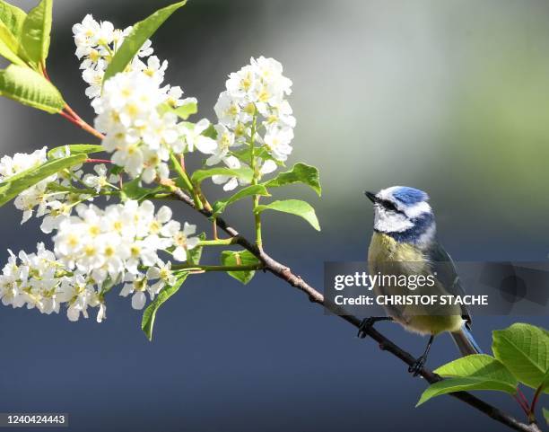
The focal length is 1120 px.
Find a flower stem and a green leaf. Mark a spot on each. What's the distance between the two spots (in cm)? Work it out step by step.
Flower stem: at (255, 178), depth ≈ 48.8 cm
Green leaf: at (472, 377), depth ≈ 48.5 cm
Difference across the image ≈ 12.8 cm
Depth difference = 48.8 − 48.5 = 0.3 cm
Straight-line distance = √(difference across the image² + depth difference²) = √(12.8² + 0.3²) = 12.8 cm
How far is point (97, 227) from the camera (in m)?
0.434
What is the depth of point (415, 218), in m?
0.665
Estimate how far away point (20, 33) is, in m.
0.465
